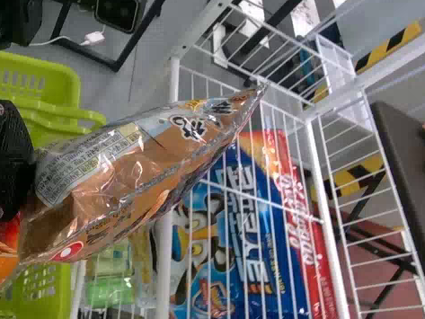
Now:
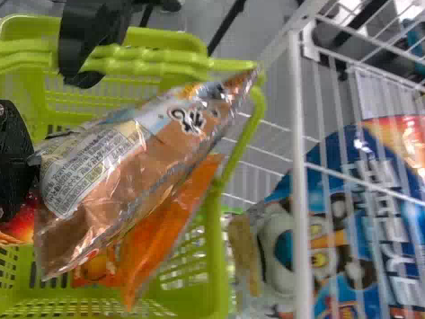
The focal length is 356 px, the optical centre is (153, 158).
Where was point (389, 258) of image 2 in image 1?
[246, 245]
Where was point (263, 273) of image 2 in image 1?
[154, 264]
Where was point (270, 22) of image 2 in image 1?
[183, 29]
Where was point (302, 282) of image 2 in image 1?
[164, 268]
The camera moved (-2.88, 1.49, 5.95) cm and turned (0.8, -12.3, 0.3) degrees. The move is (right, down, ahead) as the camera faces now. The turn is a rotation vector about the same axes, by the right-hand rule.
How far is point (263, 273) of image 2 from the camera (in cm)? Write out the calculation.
In image 1: (154, 264)
Lens distortion: small
Without the rotation = (154, 264) rotated by (-0.8, 12.3, -0.3) degrees = (232, 272)
Shift in x = 232 - 263 = -31 px
Pixels from centre = 232 - 153 = 79 px
Depth = (focal length · move right - pixels from centre · move ahead) / shift = (356 · (-2.88) - 79 · 5.95) / (-31) = (-1025.28 - 470.05) / (-31) = -1495.33 / (-31) = 48.2 cm
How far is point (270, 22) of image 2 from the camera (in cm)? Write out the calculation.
In image 1: (183, 29)
Lens distortion: small
Without the rotation = (183, 29) rotated by (-0.8, 12.3, -0.3) degrees = (262, 29)
Shift in x = 262 - 270 = -8 px, too small to triangulate
Estimated depth ≈ 200.8 cm
